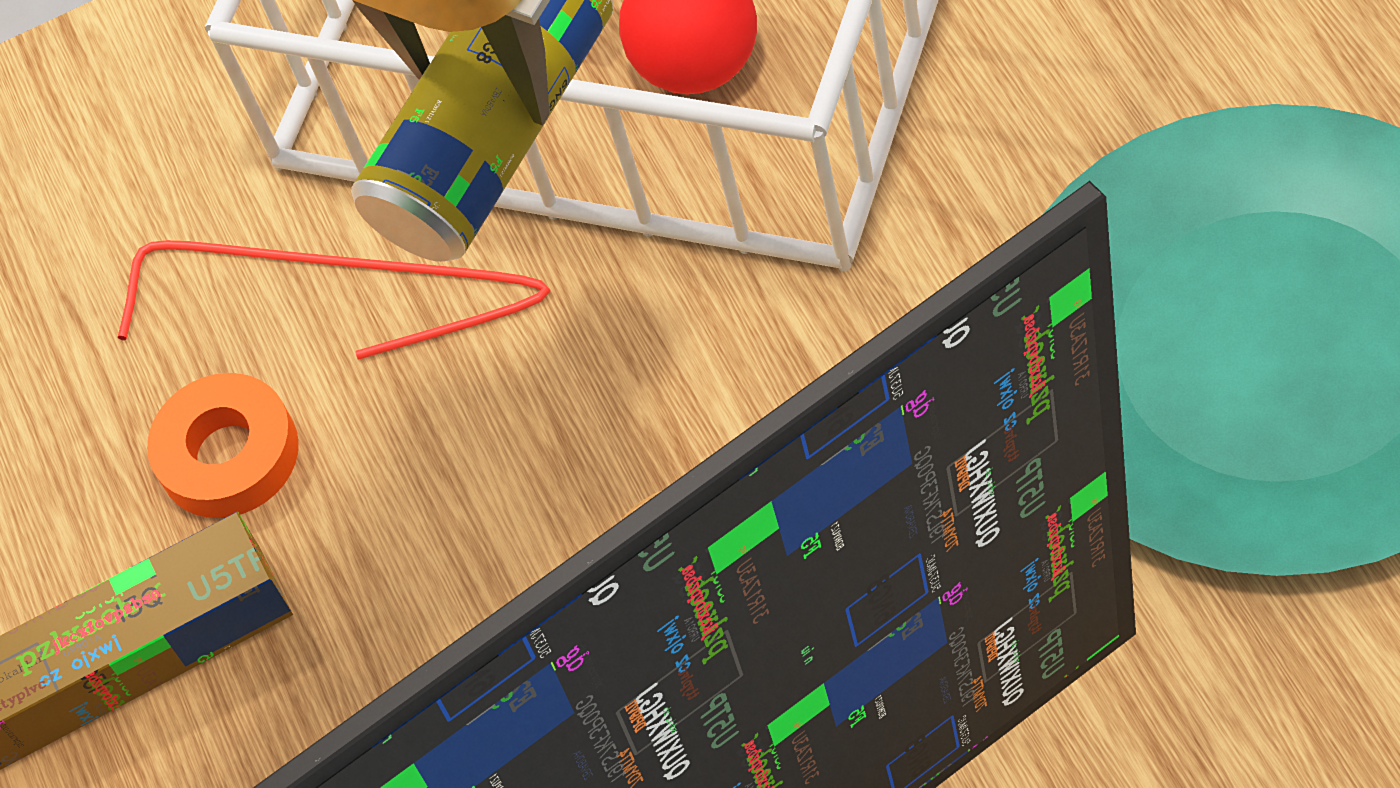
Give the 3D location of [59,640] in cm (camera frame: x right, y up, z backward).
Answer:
(-29.7, -11.4, -137.3)

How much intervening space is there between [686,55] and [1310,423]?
0.357m

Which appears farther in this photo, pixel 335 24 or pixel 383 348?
pixel 335 24

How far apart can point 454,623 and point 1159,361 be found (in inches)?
13.92

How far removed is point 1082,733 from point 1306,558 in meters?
0.127

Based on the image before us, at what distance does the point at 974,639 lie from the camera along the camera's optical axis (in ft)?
3.591

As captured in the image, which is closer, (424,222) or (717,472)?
(717,472)

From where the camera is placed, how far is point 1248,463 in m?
1.362

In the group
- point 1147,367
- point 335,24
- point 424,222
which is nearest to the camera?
point 424,222

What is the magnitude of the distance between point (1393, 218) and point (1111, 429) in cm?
42.3

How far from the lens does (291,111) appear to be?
5.057ft

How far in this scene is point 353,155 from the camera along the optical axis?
1.501 metres

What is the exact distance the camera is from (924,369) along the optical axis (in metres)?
0.925

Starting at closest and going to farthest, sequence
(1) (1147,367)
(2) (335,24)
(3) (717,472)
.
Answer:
(3) (717,472), (1) (1147,367), (2) (335,24)

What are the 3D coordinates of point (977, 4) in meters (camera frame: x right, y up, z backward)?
(0.142, 0.200, -1.522)

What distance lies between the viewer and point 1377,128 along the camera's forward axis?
4.684 ft

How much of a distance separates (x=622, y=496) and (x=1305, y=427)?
0.321m

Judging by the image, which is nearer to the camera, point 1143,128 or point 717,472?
point 717,472

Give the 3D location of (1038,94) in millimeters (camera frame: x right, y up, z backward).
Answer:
(170, 150, -1488)

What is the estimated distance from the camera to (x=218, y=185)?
1540 millimetres

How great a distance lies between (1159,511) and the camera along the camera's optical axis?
1347 mm

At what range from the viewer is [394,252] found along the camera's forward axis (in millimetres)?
1501

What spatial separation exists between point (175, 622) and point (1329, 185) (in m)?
0.585
